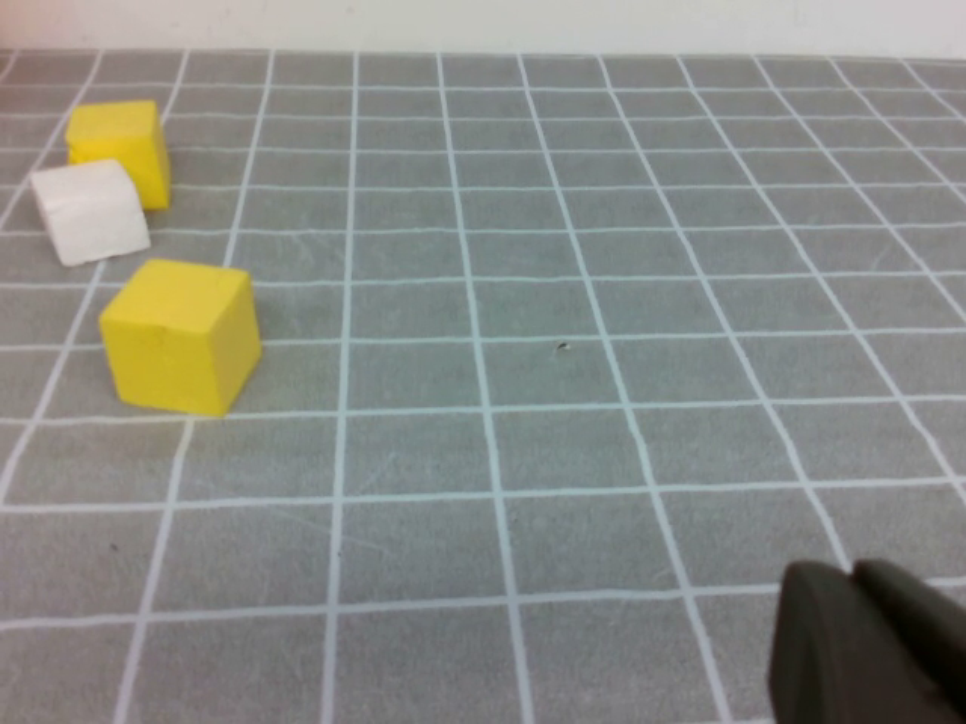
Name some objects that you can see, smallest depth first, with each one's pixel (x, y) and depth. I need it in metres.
- yellow cube: [180, 337]; 0.281 m
- white cube: [89, 211]; 0.361 m
- yellow cube: [132, 134]; 0.381 m

